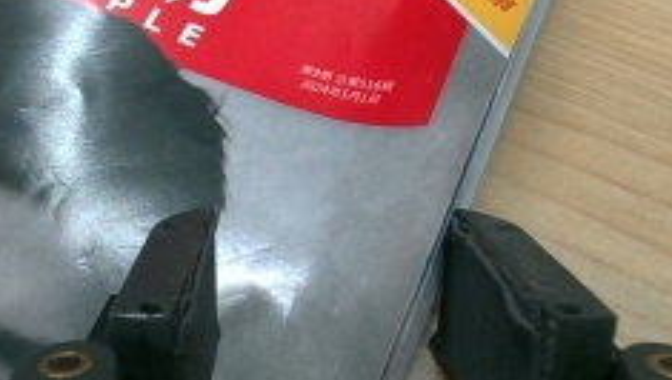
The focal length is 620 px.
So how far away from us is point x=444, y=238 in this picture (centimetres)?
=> roughly 9.4 cm
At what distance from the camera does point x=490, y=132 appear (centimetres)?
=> roughly 10.2 cm
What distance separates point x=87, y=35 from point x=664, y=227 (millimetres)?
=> roughly 121 mm
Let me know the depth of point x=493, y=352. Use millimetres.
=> roughly 78 mm
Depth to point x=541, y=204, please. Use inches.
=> roughly 4.9 in
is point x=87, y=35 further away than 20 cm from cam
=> no
